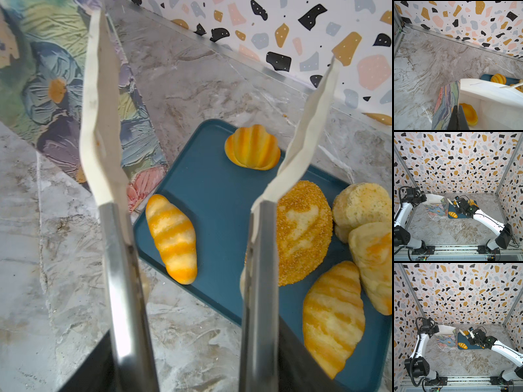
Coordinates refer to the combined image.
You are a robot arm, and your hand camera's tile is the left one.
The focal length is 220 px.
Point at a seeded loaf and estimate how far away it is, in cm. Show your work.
Pixel: (303, 233)
Edges: (304, 180), (304, 277)
Apparent span = 277 - 180 = 97 px
Real span ≈ 13.2 cm
Distance = focal length * real span / apparent span = 220 * 13.2 / 97 = 29.9 cm
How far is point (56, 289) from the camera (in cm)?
31.9
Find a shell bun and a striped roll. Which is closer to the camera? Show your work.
Shell bun: at (252, 146), depth ≈ 34.7 cm
Striped roll: at (172, 238), depth ≈ 30.7 cm
Depths: 30.7 < 34.7
Closer to the camera: striped roll
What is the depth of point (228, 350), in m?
0.296
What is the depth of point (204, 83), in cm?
46.1
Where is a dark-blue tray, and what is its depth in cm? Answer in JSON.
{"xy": [213, 189], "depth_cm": 37.1}
